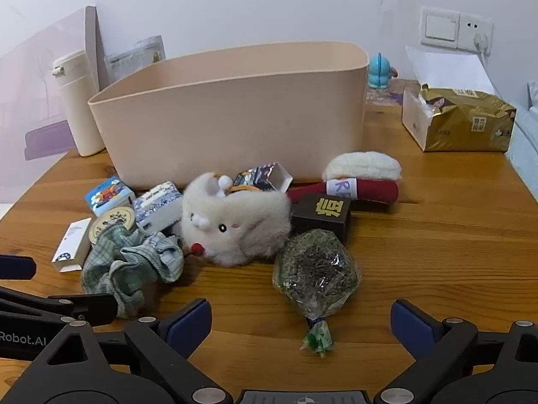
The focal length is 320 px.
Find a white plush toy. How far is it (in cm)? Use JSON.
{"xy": [240, 226], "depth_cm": 21.8}
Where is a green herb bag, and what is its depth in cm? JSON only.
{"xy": [316, 273], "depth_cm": 19.3}
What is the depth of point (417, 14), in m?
0.52
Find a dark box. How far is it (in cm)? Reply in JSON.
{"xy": [323, 211], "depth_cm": 23.0}
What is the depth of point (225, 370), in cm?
17.1
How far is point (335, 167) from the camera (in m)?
0.26
